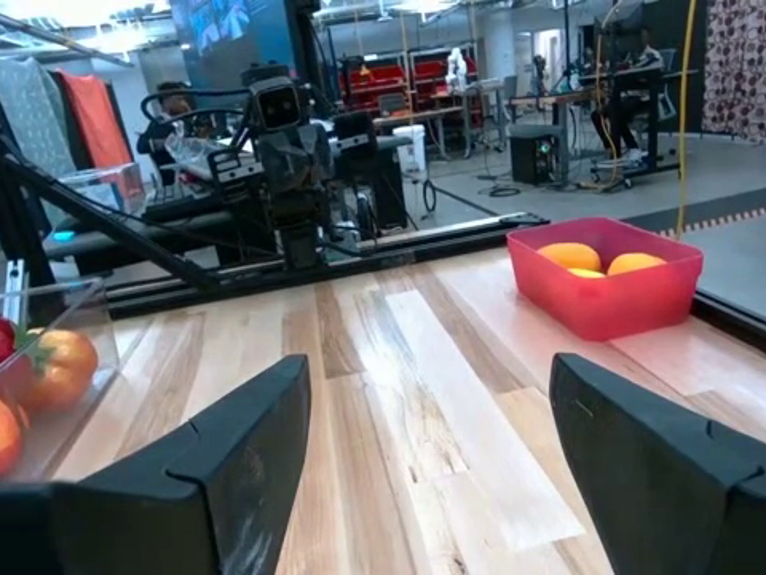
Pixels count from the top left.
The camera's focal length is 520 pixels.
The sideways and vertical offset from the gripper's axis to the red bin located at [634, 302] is 21.4 centimetres right and 11.5 centimetres down.
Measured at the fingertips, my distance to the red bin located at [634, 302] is 41.9 centimetres.
